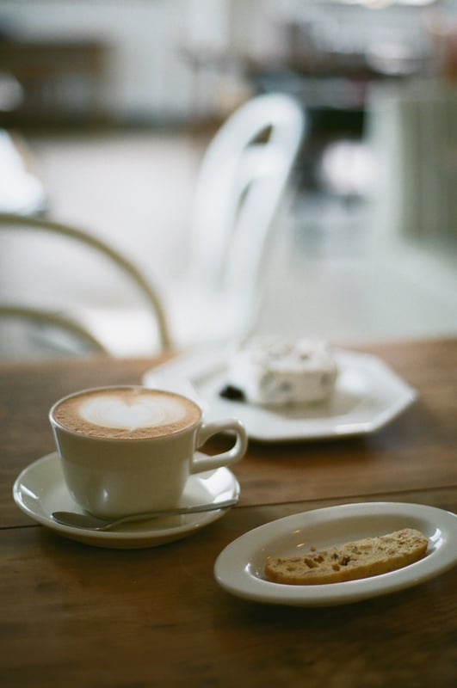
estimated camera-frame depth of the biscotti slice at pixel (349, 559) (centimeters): 76.7
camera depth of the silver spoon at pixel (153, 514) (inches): 31.4
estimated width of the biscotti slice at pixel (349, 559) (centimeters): 2.2
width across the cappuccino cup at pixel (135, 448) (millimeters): 80
